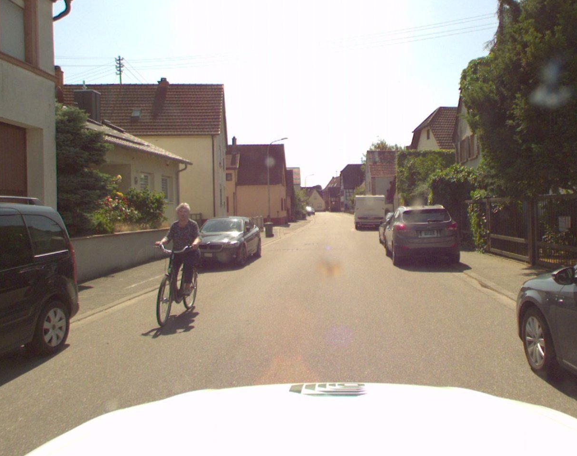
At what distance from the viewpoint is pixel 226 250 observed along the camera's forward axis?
13.8m

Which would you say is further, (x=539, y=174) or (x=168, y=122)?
(x=168, y=122)

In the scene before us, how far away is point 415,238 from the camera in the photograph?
1217 centimetres

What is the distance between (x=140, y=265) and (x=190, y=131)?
17.4 m

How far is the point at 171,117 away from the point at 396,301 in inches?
1048

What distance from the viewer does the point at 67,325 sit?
599 cm

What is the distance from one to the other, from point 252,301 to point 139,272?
615 cm

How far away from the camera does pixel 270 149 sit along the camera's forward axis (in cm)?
5243

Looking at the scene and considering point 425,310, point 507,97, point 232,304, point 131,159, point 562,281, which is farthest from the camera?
point 131,159

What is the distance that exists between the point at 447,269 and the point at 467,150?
14.9 m

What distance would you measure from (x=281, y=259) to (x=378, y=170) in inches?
2054

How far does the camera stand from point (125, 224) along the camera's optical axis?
15.3 meters

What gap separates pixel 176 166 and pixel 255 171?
26.2 meters

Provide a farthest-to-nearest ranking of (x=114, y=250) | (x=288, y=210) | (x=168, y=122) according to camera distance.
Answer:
(x=288, y=210) > (x=168, y=122) > (x=114, y=250)

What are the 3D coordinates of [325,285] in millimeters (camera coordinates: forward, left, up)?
(9673, -790, -1168)

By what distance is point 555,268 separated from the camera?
3465 mm

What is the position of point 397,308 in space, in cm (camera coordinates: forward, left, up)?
(719, -172, -123)

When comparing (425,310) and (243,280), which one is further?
(243,280)

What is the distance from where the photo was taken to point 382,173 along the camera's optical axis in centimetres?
6495

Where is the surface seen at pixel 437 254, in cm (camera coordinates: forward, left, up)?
(1228, -405, -70)

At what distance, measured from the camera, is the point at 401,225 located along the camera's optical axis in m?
12.7

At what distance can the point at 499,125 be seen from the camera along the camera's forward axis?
10278mm

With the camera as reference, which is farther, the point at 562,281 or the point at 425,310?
the point at 425,310
